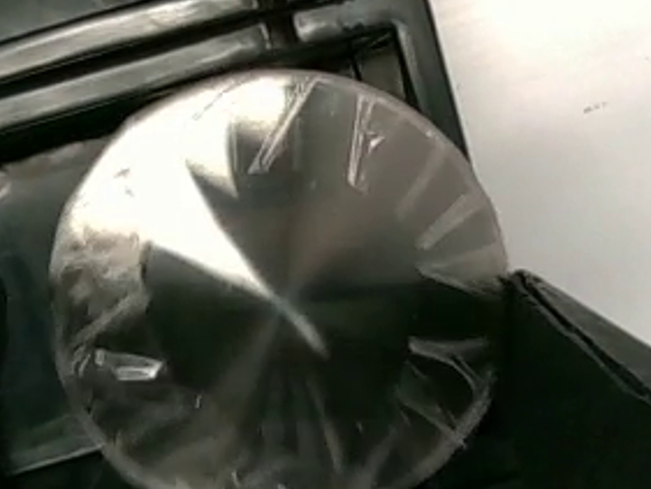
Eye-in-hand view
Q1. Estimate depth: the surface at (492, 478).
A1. around 9 inches

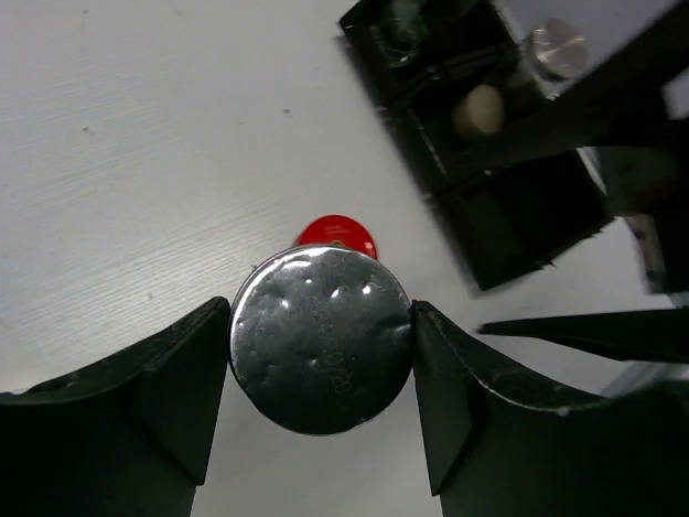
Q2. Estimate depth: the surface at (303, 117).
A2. around 20 inches

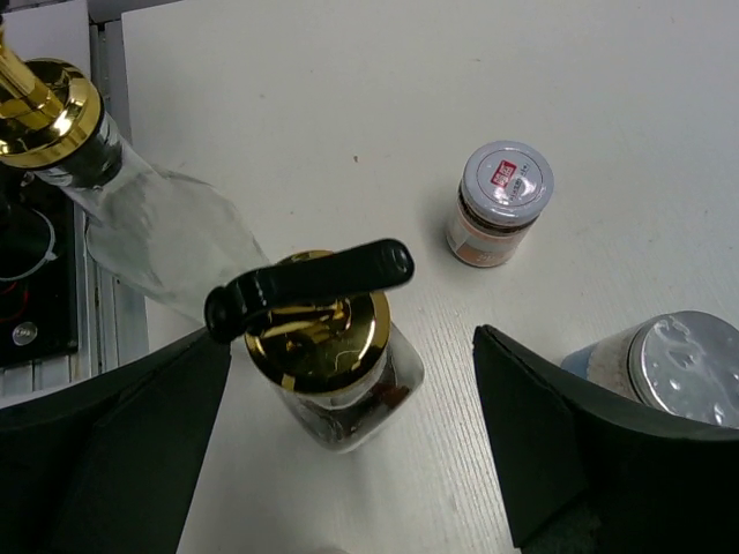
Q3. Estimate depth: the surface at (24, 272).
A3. around 15 inches

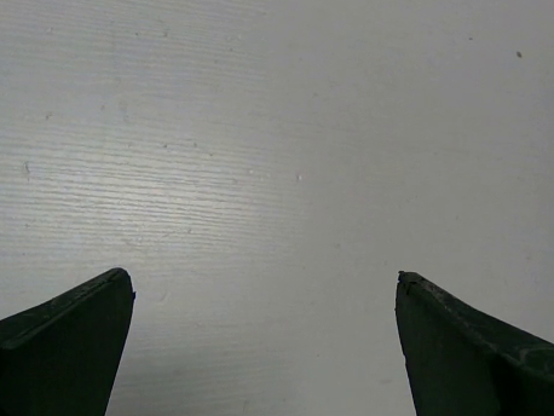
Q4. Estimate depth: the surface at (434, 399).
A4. around 4 inches

